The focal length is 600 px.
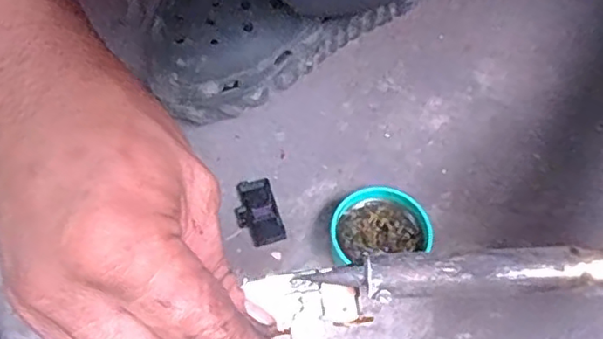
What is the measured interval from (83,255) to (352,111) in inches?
12.15

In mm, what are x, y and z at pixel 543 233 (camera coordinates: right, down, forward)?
(157, 42, 396)

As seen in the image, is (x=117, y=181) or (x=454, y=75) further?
(x=454, y=75)

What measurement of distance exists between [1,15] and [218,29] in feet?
0.760

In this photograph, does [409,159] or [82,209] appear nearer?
[82,209]

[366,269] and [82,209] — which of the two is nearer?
[82,209]

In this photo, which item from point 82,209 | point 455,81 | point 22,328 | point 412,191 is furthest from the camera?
point 455,81

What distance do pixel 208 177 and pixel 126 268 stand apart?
0.052 metres

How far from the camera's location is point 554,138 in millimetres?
438

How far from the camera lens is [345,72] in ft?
1.519

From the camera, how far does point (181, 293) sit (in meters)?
0.174

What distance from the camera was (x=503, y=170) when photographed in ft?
1.389

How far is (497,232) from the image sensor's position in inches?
15.60

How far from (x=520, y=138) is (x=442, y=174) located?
6.5 cm

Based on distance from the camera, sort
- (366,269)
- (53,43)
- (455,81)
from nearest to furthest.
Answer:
1. (53,43)
2. (366,269)
3. (455,81)

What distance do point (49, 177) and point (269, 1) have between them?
269 millimetres

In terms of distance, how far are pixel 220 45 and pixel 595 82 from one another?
0.916 ft

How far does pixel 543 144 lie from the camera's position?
1.427ft

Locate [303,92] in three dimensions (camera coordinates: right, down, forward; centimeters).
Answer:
(0.1, -5.6, 45.2)

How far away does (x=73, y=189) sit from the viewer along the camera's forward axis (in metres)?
0.171

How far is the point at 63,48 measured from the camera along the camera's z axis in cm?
19.3

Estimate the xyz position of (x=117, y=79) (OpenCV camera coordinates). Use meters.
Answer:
(-0.061, -0.029, 0.199)

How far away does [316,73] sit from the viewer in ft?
1.503
